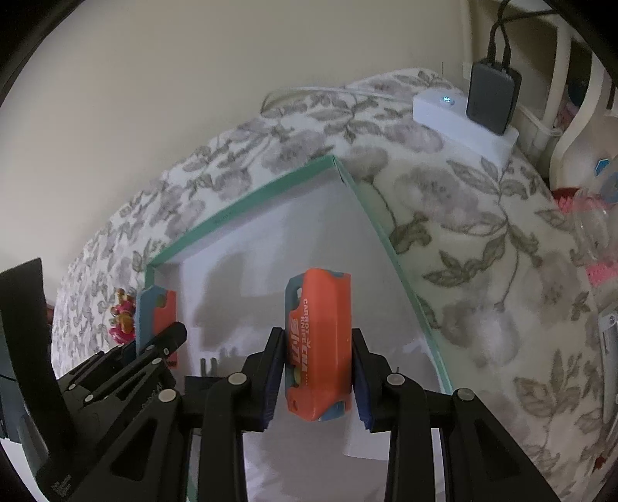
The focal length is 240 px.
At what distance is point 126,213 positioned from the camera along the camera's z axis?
0.357 meters

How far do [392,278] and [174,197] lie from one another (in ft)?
1.034

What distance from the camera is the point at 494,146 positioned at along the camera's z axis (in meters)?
0.151

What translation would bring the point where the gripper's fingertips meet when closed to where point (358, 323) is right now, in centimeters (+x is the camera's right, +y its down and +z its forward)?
(3.0, -0.1, 3.0)

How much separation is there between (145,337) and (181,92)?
0.364 meters

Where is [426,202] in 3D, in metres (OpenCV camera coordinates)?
(0.093, -0.057, 0.175)

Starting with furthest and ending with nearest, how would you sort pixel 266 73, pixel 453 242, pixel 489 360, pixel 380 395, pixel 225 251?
pixel 266 73 > pixel 225 251 > pixel 453 242 > pixel 489 360 > pixel 380 395

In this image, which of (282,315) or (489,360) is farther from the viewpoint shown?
(282,315)

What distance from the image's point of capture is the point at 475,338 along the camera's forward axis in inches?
5.17

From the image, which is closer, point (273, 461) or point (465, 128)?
point (273, 461)

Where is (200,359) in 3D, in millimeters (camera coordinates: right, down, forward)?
(-103, 80, 188)

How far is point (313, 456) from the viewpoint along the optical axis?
0.134m

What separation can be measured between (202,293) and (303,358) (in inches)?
6.20

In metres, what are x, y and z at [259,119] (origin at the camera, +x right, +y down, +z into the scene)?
(-0.080, -0.226, 0.294)

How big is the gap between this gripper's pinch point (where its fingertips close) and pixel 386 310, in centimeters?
5.7

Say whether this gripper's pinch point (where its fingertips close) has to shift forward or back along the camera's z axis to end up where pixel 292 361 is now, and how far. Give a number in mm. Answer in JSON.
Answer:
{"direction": "back", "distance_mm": 27}

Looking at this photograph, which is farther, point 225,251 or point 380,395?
point 225,251

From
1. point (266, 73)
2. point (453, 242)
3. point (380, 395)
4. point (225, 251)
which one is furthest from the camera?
point (266, 73)

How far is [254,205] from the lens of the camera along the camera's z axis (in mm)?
207

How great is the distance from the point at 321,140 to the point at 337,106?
0.240ft

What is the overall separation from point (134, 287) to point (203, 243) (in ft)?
0.495

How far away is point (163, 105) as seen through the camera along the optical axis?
26.1cm

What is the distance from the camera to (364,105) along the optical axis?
0.783 ft

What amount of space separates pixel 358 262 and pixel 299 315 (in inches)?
3.40

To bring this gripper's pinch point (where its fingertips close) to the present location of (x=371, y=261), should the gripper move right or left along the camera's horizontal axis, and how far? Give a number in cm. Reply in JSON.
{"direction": "right", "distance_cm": 4.1}

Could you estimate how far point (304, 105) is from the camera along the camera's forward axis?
0.274 meters

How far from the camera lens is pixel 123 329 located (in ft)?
0.687
